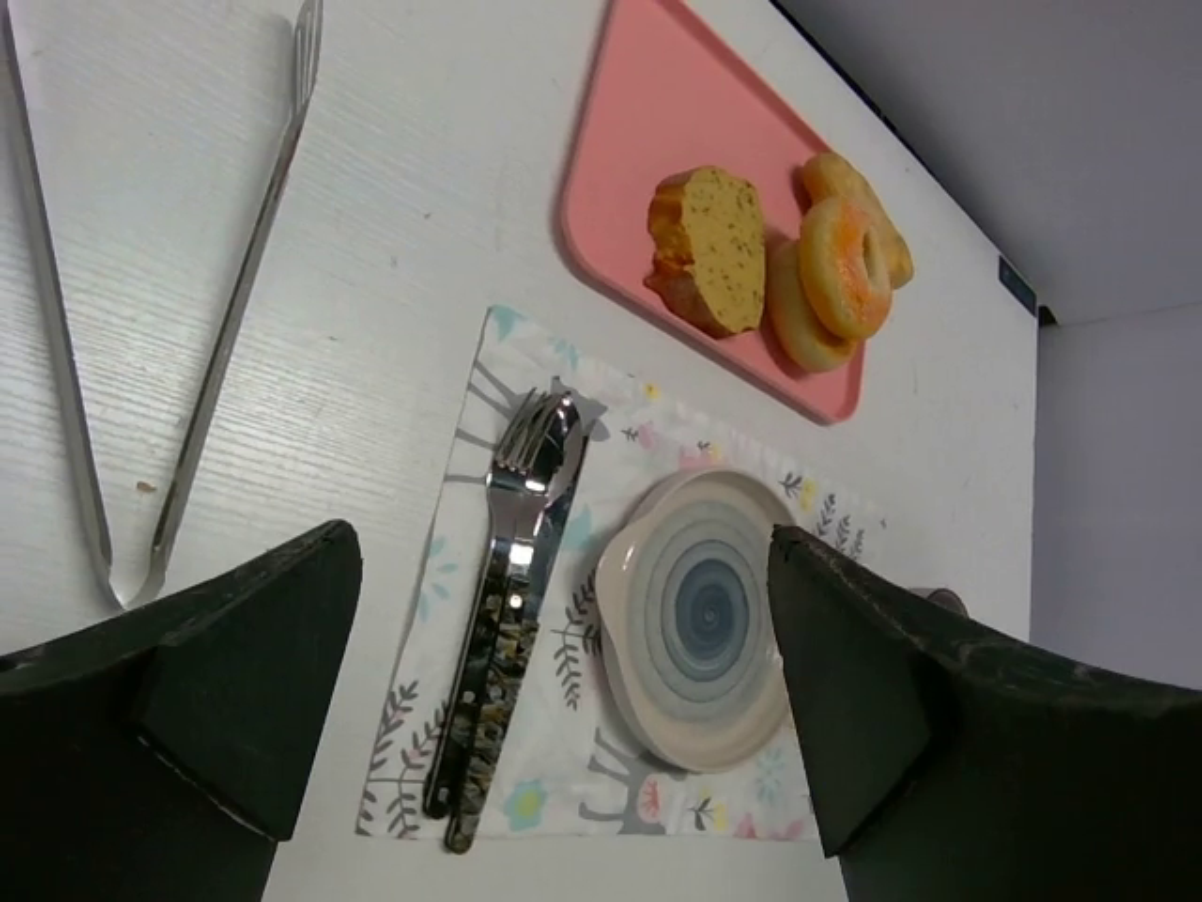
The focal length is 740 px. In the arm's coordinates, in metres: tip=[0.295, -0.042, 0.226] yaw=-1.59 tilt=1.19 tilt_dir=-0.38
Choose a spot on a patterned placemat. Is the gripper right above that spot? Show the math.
Patterned placemat: at (573, 775)
Where the gripper would land: (249, 561)
Error right in the picture: about 0.176 m
Error up in the picture: about -0.113 m
Picture right, in the arm's axes = (cos(yaw), sin(yaw)) = (cos(-1.59), sin(-1.59)) = (-0.019, -1.000)
Picture up, in the arm's axes = (-sin(yaw), cos(yaw)) = (1.000, -0.019)
Move = error right * picture right + error up * picture up = 0.176 * (-0.019, -1.000) + (-0.113) * (1.000, -0.019) = (-0.116, -0.174) m
New position = tip + move = (0.295, -0.042) + (-0.116, -0.174) = (0.179, -0.216) m
Distance to move = sqrt((-0.116)^2 + (-0.174)^2) = 0.209 m
Lined up (within 0.02 m)? 0.209 >= 0.02, so no
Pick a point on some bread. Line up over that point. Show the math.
Bread: at (703, 217)
Where the gripper would land: (249, 561)
Error right in the picture: about 0.247 m
Error up in the picture: about 0.222 m
Picture right, in the arm's axes = (cos(yaw), sin(yaw)) = (cos(-1.59), sin(-1.59)) = (-0.019, -1.000)
Picture up, in the arm's axes = (-sin(yaw), cos(yaw)) = (1.000, -0.019)
Move = error right * picture right + error up * picture up = 0.247 * (-0.019, -1.000) + 0.222 * (1.000, -0.019) = (0.217, -0.251) m
New position = tip + move = (0.295, -0.042) + (0.217, -0.251) = (0.512, -0.293) m
Distance to move = sqrt(0.217^2 + (-0.251)^2) = 0.332 m
Lined up before moving (within 0.02 m)? 0.332 >= 0.02, so no
